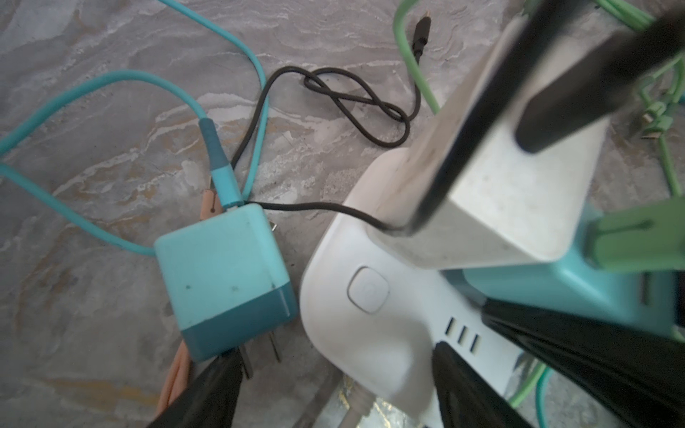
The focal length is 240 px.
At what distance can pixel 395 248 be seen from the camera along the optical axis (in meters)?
0.094

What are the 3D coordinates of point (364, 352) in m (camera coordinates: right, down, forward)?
(0.011, 0.049, 0.094)

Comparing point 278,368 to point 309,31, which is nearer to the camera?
point 278,368

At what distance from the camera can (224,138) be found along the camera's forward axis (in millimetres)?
131

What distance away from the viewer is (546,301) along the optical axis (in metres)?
0.073

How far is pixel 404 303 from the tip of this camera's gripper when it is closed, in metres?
0.034

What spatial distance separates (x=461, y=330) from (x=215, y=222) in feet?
0.349

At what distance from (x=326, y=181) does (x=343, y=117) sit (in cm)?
4.0

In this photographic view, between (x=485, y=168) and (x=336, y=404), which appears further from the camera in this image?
(x=336, y=404)

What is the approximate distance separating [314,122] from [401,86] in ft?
0.207

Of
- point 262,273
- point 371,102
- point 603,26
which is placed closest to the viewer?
point 262,273

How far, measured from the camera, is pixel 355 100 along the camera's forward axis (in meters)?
0.147

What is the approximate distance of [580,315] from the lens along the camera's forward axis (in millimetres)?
70

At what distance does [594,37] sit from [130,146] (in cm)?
34.0

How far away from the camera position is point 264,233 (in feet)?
0.302

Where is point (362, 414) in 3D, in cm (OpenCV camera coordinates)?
(1.1, 7.7, 10.0)

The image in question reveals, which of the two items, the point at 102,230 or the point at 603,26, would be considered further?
the point at 603,26

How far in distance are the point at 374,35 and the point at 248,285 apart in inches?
6.50

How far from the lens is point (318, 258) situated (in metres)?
0.098

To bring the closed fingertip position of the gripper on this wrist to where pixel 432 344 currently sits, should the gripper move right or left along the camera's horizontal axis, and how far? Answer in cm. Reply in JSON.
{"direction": "right", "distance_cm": 4.0}

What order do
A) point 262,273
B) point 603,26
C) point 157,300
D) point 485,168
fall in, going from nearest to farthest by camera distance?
point 485,168
point 262,273
point 157,300
point 603,26

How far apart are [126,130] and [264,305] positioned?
11.4cm

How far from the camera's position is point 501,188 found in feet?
0.163

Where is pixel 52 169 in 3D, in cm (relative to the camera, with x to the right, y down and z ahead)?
(-13.6, -2.2, 11.5)

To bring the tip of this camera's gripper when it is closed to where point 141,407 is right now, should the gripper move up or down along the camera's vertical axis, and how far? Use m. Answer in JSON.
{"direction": "down", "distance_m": 0.026}

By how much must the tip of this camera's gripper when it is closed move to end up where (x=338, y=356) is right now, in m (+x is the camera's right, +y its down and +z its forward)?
(0.001, -0.001, -0.001)

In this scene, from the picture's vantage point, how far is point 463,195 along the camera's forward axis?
0.049 m
